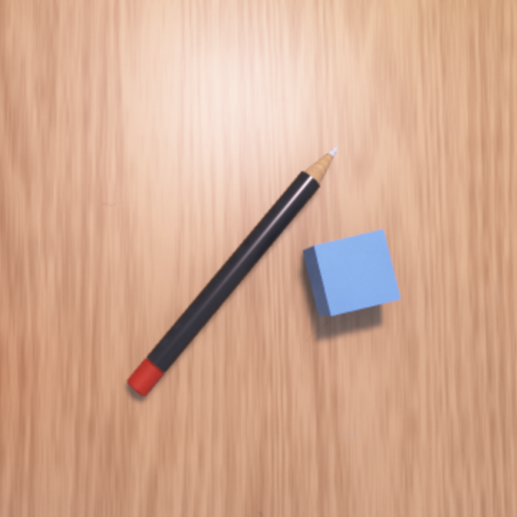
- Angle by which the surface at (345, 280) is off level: 0 degrees
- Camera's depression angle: 83 degrees
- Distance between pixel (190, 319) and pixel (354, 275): 7 centimeters
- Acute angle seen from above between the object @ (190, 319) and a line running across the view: 50 degrees
